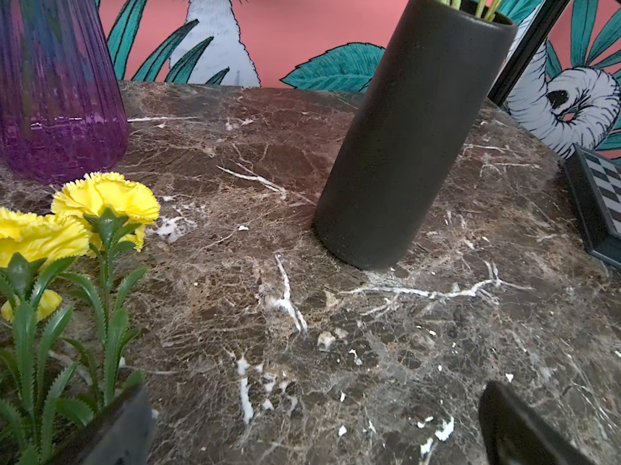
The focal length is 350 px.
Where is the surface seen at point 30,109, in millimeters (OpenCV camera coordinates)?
(-208, -86, 257)

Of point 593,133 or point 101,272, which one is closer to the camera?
point 101,272

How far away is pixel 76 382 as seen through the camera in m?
0.219

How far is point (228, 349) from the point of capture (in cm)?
25.9

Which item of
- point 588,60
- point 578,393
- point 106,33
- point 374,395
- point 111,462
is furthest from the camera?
point 588,60

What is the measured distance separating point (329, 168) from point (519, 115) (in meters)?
0.617

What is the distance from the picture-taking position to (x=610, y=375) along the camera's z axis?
0.341 meters

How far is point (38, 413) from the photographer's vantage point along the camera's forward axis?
18.6cm

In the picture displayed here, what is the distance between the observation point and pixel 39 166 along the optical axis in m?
0.285

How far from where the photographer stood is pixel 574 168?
0.583 m

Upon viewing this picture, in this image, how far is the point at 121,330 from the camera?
0.220 meters

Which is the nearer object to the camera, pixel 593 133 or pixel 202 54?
pixel 202 54

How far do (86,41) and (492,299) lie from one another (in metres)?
0.421

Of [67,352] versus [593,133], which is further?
[593,133]

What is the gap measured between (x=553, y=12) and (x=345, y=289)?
0.759 m

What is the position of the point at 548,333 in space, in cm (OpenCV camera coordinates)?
(23.3, 9.2, 35.4)

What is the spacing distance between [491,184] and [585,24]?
43.8 cm

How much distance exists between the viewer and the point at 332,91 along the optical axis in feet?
2.068

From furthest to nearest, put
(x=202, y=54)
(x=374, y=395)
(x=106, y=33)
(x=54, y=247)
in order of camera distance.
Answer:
(x=202, y=54) > (x=106, y=33) > (x=374, y=395) > (x=54, y=247)

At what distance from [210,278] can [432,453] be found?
19.9cm

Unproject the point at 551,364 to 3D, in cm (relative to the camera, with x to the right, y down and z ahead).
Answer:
(22.0, 11.1, 33.1)

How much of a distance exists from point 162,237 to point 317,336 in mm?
151

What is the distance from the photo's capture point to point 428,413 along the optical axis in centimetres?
27.0
